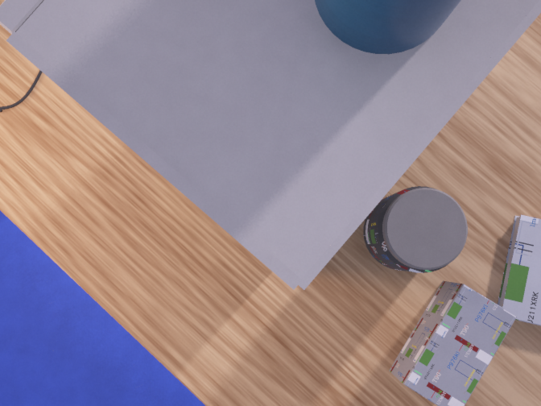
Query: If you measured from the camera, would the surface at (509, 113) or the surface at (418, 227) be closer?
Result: surface at (418, 227)
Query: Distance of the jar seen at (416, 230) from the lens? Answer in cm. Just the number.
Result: 60.2
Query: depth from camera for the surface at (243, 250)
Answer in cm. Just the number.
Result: 71.0
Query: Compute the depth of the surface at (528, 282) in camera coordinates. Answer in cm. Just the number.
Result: 69.5
